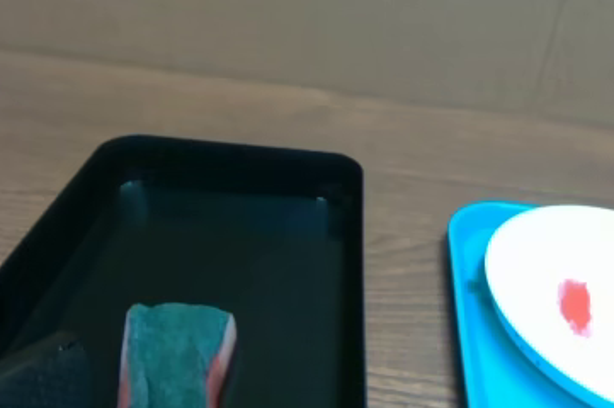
Prompt: Would moving the gripper ahead by 36cm leave its fingertips short of the white plate at (602,279)?
A. No
B. Yes
Response: A

Prompt: In which horizontal direction in the image should the gripper be moved to line up with the white plate at (602,279)?
A. right
B. left
Response: A

